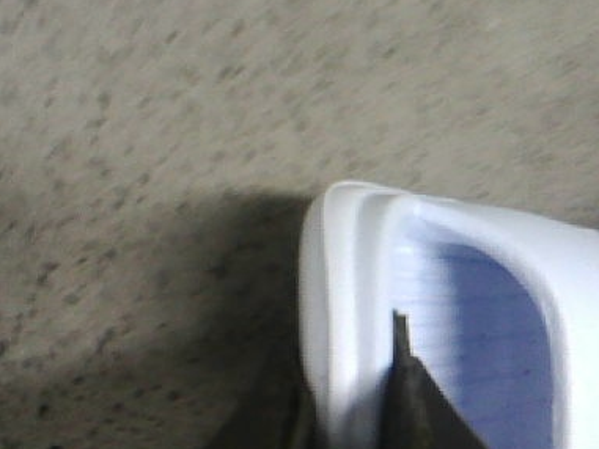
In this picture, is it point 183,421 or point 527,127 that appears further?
point 527,127

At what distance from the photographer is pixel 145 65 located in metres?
0.166

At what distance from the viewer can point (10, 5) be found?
15.2 centimetres

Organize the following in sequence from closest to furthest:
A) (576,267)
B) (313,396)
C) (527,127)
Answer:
(313,396), (576,267), (527,127)

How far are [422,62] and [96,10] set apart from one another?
3.82 inches

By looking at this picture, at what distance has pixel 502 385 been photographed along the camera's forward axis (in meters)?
0.168

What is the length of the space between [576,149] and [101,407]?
7.31 inches

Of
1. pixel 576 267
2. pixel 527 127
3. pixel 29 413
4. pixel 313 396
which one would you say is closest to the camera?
pixel 313 396

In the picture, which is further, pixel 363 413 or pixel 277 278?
pixel 277 278

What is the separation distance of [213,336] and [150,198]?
0.101 ft

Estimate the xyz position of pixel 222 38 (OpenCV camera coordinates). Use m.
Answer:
(-0.018, -0.043, 0.180)

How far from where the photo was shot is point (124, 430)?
143 mm

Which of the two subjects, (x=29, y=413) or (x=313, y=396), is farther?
(x=29, y=413)

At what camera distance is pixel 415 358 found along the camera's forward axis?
4.57 inches

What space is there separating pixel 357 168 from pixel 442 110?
0.138 feet

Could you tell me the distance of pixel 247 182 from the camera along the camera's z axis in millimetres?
174

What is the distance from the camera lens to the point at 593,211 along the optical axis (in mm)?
257

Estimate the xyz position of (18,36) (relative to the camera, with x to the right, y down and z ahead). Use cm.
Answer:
(-5.3, -3.6, 15.2)

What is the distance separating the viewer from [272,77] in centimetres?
18.6

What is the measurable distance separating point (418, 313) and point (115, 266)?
6.3 centimetres

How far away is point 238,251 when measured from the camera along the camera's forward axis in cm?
16.7

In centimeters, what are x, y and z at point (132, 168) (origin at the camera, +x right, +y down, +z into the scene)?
(-3.3, -1.1, 15.8)
